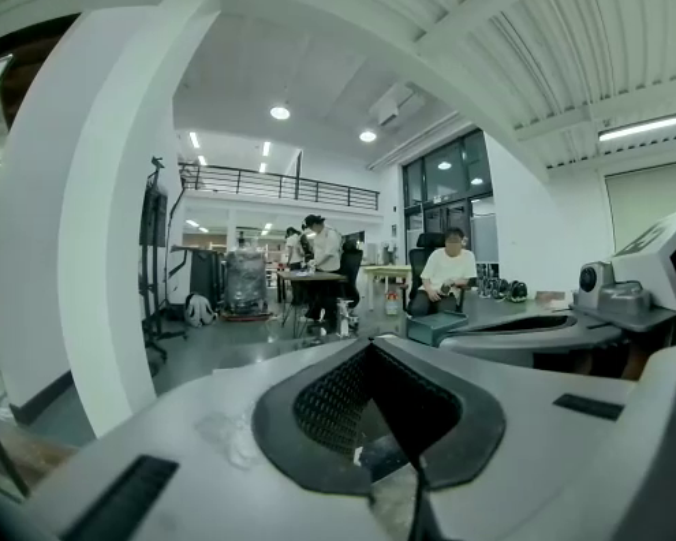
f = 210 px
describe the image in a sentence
Wide fisheye view over a grey and black gripper-like device, with a person in a white top sitting on the right and others standing at a table in a white, high-ceilinged room.
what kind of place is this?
indoor workshop or lab with a mezzanine
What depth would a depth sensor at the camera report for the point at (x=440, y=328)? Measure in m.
about 0.75m
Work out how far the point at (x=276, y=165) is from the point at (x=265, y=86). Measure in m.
about 3.63m
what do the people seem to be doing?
working at a table, one sitting nearby
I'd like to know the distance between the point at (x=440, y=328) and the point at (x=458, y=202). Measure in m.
about 5.69m
